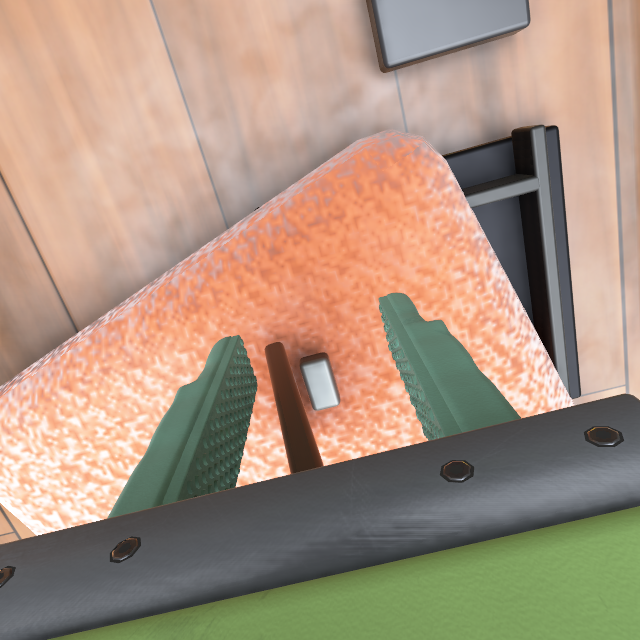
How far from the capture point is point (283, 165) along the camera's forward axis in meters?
0.276

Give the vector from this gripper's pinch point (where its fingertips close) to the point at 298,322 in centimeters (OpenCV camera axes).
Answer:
(-0.9, -0.8, 5.1)

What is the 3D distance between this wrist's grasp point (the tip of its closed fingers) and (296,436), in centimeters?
4.8

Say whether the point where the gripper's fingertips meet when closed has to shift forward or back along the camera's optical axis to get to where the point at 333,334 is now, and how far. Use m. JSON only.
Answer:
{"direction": "forward", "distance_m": 0.053}

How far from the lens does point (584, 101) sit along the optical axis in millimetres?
268

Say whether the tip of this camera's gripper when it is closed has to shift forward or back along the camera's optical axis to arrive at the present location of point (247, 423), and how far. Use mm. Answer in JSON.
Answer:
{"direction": "back", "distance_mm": 26}

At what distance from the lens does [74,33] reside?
0.823ft

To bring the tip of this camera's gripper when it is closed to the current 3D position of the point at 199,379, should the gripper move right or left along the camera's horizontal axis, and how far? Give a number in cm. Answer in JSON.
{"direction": "left", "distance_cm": 3.7}

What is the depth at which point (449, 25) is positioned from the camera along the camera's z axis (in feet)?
0.774

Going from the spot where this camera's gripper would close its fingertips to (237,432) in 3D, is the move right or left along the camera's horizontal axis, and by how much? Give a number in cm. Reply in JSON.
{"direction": "left", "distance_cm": 2.5}

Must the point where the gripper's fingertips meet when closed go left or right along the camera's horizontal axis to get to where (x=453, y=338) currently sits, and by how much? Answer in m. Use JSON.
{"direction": "right", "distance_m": 0.039}

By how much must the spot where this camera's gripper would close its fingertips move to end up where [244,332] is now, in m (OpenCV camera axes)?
(-0.037, -0.003, 0.052)

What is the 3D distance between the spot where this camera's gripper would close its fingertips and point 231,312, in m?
0.066

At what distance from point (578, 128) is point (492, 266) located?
0.111 m

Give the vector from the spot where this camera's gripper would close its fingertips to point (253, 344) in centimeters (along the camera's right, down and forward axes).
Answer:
(-3.3, 0.4, 5.4)

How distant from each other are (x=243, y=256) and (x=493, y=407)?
0.164 meters

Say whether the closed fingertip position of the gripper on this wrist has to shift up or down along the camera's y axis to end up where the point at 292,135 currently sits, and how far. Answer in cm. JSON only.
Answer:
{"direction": "up", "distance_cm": 11.8}

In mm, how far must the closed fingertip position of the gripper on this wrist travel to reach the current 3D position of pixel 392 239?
71

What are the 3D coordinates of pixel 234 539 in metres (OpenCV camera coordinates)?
(-0.012, 0.031, 0.065)

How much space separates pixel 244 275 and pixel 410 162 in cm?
9.7
